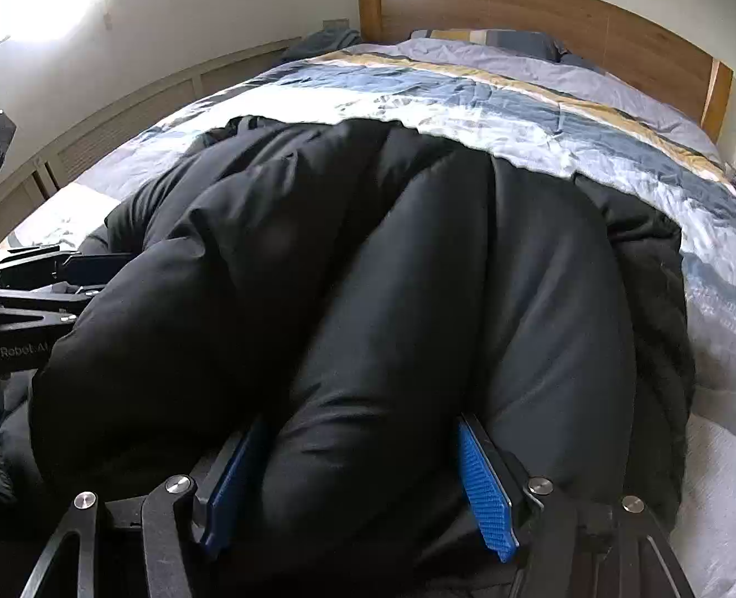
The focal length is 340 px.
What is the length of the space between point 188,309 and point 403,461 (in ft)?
0.267

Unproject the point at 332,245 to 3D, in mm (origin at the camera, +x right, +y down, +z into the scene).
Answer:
(-13, -21, 128)

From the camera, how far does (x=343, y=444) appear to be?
0.087 m

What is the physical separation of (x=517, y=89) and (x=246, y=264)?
108.8 centimetres

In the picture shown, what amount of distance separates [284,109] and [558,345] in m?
0.729

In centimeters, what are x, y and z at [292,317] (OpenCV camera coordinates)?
(-2.6, 0.6, 11.7)

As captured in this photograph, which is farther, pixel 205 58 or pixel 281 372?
pixel 205 58

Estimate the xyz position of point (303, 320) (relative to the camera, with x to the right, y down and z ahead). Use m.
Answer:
(-0.023, 0.007, 0.120)

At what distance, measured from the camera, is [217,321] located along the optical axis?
10.2 cm

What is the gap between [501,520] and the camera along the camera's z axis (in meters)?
0.061

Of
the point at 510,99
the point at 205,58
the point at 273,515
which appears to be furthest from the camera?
the point at 205,58

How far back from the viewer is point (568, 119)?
2.204 ft

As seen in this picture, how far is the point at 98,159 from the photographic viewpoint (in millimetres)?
976

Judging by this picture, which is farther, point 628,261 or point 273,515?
point 628,261

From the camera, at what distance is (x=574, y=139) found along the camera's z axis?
558 millimetres

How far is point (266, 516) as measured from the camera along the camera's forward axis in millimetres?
74

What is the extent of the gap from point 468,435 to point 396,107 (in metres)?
0.679

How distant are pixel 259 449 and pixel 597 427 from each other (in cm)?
10.8

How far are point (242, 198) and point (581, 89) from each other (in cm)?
133.5

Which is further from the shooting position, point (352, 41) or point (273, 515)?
point (352, 41)

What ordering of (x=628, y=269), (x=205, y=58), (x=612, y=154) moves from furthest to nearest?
(x=205, y=58), (x=612, y=154), (x=628, y=269)

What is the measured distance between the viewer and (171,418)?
9.0 cm

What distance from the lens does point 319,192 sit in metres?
0.129
